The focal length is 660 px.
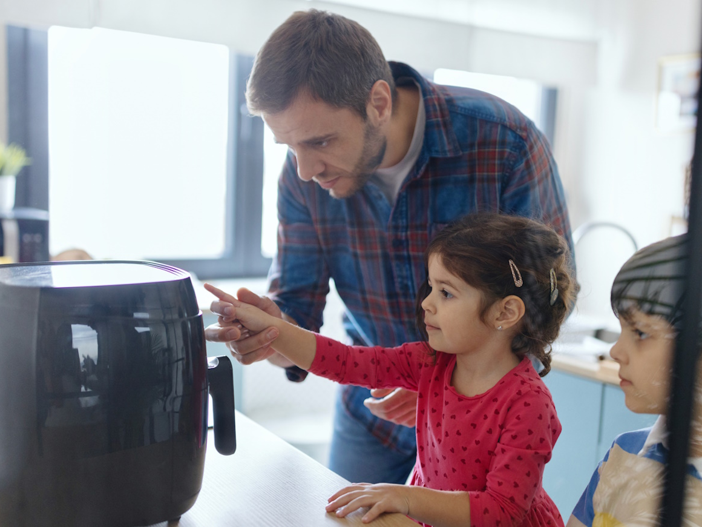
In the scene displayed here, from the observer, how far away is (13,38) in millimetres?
1985

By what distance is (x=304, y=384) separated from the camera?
247 centimetres

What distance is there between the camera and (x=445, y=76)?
2.44 metres

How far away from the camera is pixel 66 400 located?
503 mm

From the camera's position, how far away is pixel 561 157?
3.53 ft

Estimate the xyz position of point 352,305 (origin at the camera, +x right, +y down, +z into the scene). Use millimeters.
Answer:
(3, 78, 1237)

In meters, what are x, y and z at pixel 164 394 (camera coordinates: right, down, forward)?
(-0.15, 0.11, 0.54)

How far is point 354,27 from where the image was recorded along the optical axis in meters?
1.02

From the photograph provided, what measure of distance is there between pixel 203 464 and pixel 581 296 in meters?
0.53

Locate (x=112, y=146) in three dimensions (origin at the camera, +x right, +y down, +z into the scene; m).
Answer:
(-0.79, -0.39, 2.21)

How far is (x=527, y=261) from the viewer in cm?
85

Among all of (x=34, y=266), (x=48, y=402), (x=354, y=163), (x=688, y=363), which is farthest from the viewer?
(x=354, y=163)

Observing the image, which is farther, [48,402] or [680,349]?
[48,402]

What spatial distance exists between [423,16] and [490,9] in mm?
231

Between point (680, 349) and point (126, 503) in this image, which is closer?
point (680, 349)

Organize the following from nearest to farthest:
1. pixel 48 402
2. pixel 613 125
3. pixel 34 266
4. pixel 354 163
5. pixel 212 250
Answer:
pixel 48 402 < pixel 34 266 < pixel 613 125 < pixel 354 163 < pixel 212 250

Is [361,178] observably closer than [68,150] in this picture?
Yes

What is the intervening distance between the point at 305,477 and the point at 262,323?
0.26 meters

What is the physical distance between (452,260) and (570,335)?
42 centimetres

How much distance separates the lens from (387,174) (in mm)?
1147

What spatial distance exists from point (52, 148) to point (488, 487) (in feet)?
6.11

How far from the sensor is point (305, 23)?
99 centimetres

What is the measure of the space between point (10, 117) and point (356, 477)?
1515 mm
